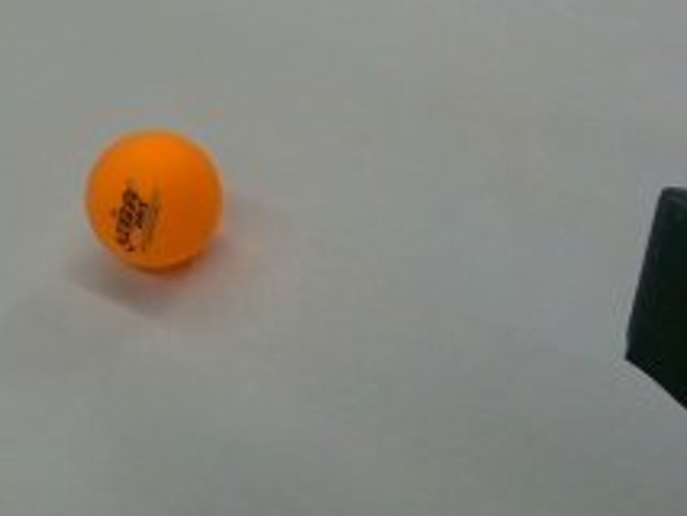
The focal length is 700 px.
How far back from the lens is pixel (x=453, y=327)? ~0.194 m
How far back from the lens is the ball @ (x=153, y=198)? ~0.182 m
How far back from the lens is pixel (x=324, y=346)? ~0.187 m
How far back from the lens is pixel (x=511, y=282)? ~0.208 m
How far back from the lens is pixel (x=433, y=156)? ~0.257 m
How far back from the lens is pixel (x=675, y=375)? ~0.090 m
